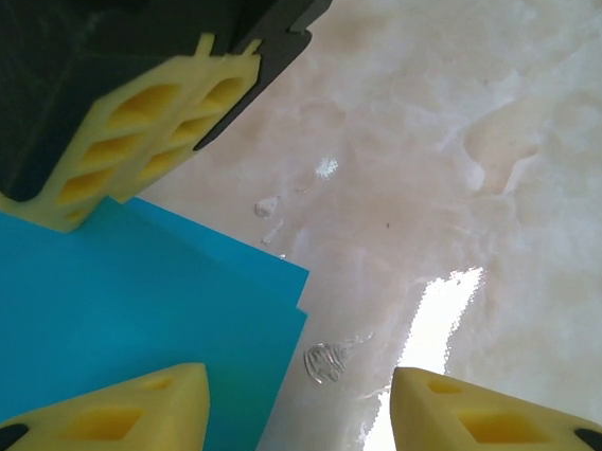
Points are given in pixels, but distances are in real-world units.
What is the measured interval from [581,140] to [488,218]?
0.06 metres

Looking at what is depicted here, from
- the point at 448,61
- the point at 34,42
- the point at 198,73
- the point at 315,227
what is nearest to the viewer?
the point at 34,42

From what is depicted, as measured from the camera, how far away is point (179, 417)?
7.2 centimetres

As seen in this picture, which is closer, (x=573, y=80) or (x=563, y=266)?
(x=563, y=266)

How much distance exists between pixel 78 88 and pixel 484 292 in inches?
5.73

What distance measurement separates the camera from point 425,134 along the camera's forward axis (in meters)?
0.17

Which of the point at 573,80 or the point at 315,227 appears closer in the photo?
the point at 315,227

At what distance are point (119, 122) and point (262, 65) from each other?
0.112 feet

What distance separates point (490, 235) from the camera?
160 mm

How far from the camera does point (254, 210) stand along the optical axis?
5.85 inches

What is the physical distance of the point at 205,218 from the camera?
14.5 centimetres

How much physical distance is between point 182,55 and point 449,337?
12.8 cm

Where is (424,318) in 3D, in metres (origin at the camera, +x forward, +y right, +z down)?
(0.147, 0.044, 0.033)

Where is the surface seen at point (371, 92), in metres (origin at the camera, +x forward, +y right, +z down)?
(0.169, 0.028, -0.053)

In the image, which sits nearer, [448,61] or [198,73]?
[198,73]

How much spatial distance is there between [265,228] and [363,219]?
3.6 centimetres

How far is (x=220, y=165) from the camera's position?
0.15 m

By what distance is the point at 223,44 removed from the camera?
0.235 ft

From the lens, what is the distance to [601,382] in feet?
0.50

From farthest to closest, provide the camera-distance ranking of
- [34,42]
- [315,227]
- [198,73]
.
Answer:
1. [315,227]
2. [198,73]
3. [34,42]

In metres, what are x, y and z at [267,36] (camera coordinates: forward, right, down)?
(0.078, -0.006, -0.035)

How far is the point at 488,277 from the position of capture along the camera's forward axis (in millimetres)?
155

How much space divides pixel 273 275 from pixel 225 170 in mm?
42
